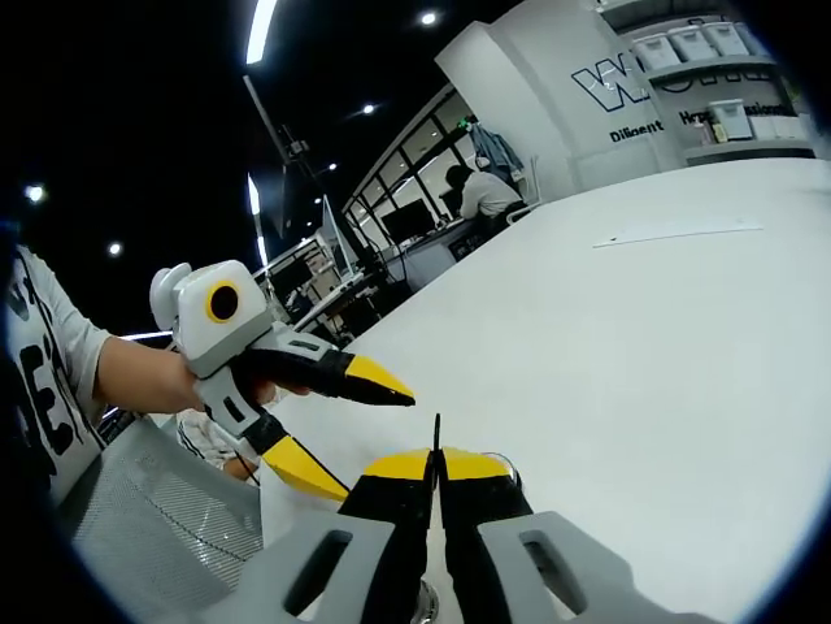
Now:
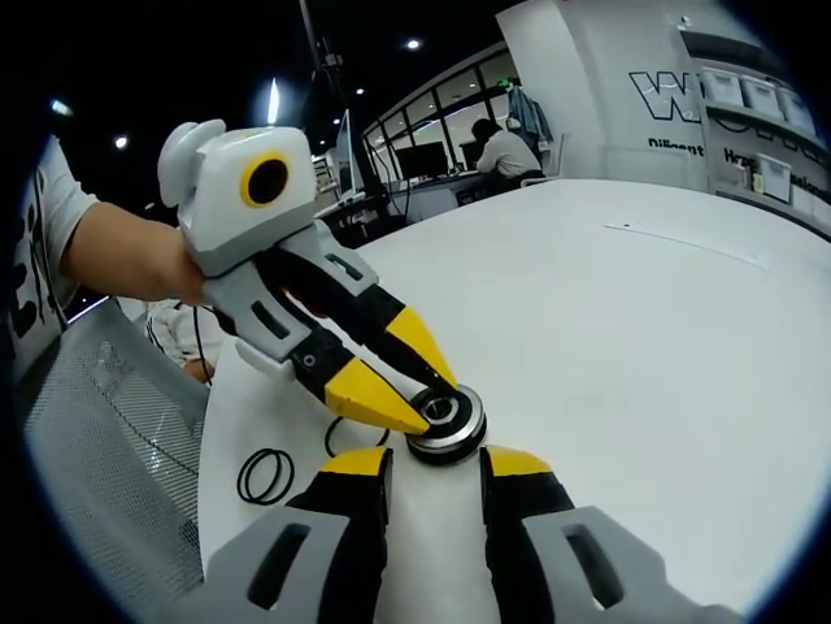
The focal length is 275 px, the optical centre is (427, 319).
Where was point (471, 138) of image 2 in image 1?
[448, 187]
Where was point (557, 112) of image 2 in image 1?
[519, 138]
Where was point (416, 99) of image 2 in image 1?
[386, 162]
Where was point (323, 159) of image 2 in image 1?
[314, 240]
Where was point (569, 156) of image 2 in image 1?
[543, 178]
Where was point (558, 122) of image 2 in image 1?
[523, 148]
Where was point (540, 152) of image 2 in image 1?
[516, 182]
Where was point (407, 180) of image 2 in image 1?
[398, 245]
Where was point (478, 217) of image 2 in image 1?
[473, 272]
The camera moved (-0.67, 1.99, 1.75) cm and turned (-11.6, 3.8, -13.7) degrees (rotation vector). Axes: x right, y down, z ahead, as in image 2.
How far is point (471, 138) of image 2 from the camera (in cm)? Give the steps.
In image 1: (448, 187)
Lens distortion: too large to triangulate
Depth ≈ 322.0 cm
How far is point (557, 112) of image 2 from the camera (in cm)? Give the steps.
In image 1: (519, 138)
Lens distortion: too large to triangulate
Depth ≈ 162.6 cm
